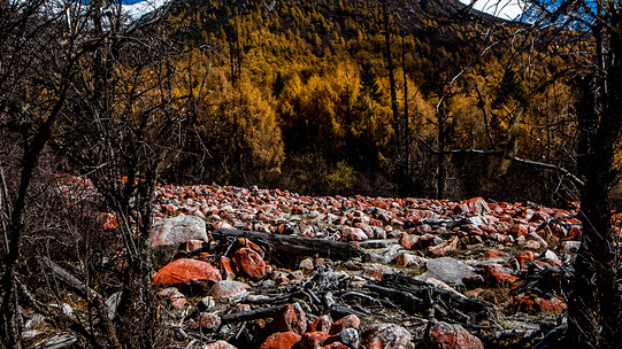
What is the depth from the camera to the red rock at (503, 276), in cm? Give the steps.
Edge pixels: (483, 275), (519, 280)
True span across the view ≈ 32.8 cm
Span in the image = √((519 − 483)² + (280 − 275)²) = 36 px
Focal length ≈ 490 px
Depth = focal length × true span / span in the image = 490 × 32.8 / 36 = 446.4 cm
